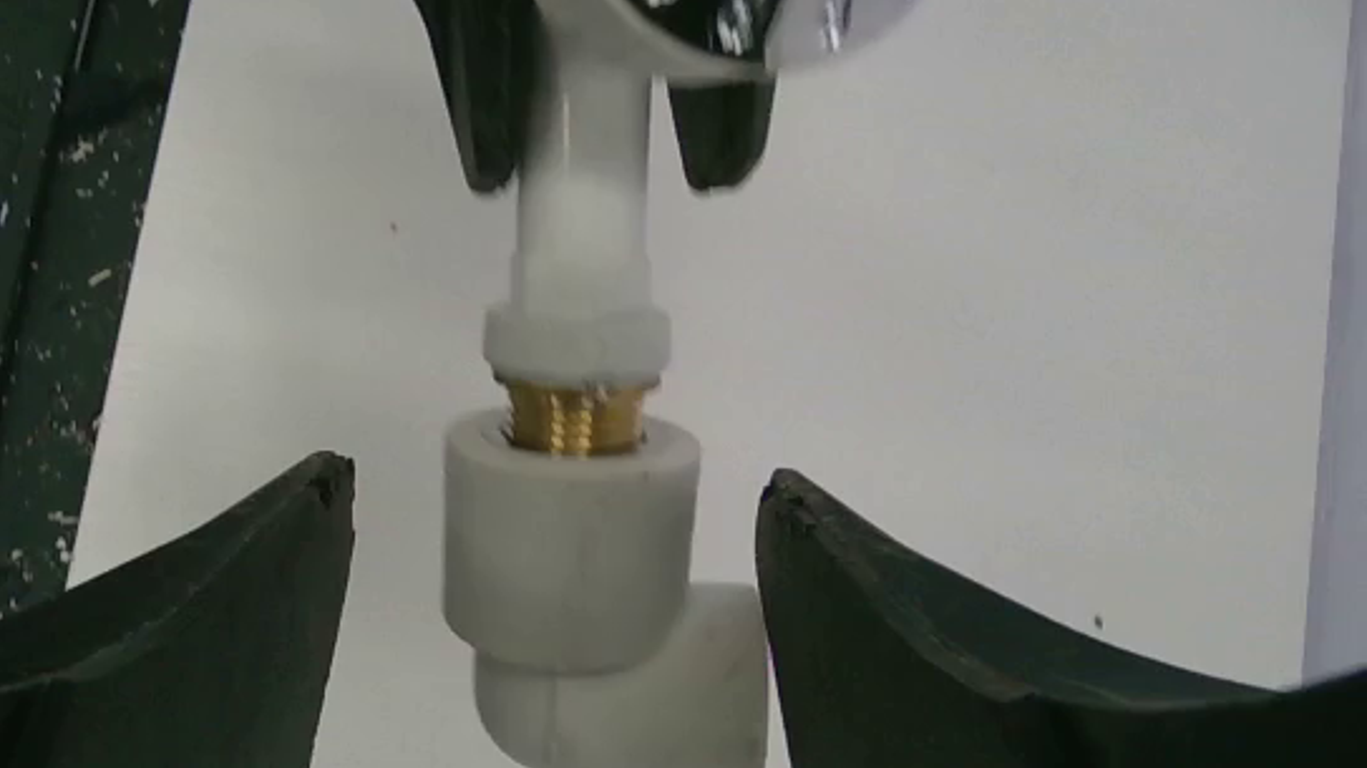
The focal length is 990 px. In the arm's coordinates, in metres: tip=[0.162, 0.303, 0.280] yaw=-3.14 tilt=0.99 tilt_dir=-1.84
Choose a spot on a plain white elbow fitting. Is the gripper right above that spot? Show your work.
Plain white elbow fitting: pixel (565, 547)
Going straight down, the gripper lands at: (546, 477)
Offset right in the image ≈ -0.004 m
Offset up in the image ≈ -0.009 m
Image right, in the arm's axes = (cos(yaw), sin(yaw)) = (cos(-3.14), sin(-3.14)) = (-1.000, -0.002)
Image up, in the arm's axes = (-sin(yaw), cos(yaw)) = (0.002, -1.000)
Move = offset right × image right + offset up × image up = -0.004 × (-1.000, -0.002) + (-0.009) × (0.002, -1.000) = (0.004, 0.009) m
New position = tip + move = (0.162, 0.303) + (0.004, 0.009) = (0.166, 0.312) m
Length of the move = √(0.004² + 0.009²) = 0.010 m
Lined up (within 0.02 m)? 0.010 < 0.02, so yes
